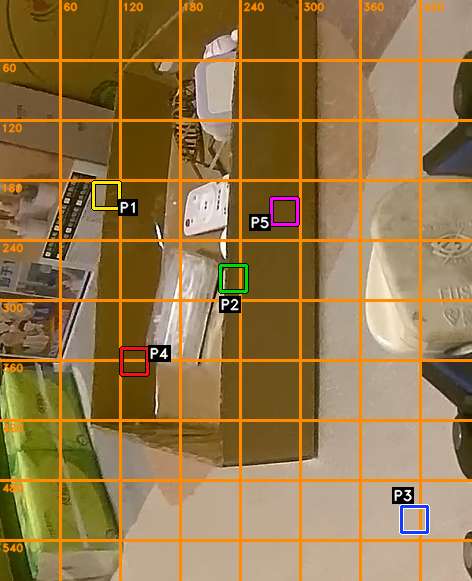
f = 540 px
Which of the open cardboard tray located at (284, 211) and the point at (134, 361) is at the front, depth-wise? the open cardboard tray located at (284, 211)
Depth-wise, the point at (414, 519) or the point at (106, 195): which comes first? the point at (414, 519)
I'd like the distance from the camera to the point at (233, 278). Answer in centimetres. 28.5 cm
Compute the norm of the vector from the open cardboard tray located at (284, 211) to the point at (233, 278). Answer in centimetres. 5.5 cm
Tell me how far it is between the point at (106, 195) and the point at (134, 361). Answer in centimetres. 14.8 cm
